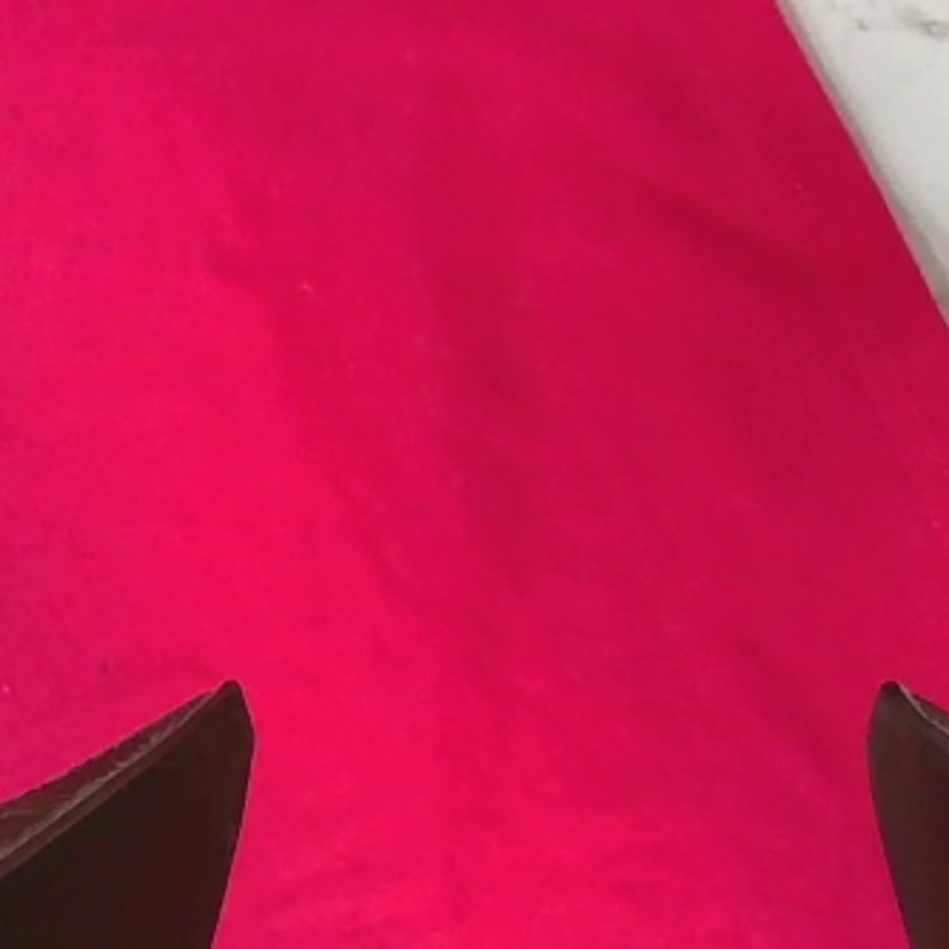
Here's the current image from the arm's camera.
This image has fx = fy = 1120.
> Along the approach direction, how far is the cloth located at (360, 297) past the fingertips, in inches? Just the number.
5.7
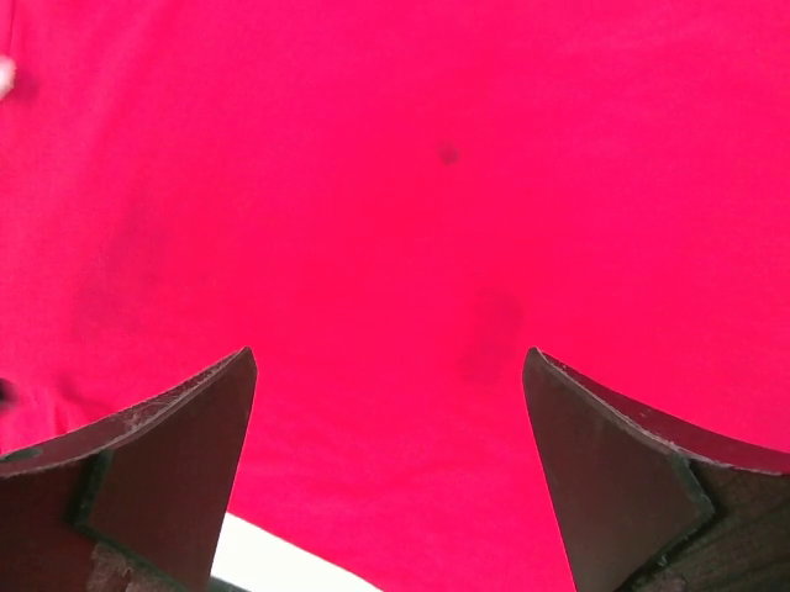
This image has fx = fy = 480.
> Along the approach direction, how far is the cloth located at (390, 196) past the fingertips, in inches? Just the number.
6.8
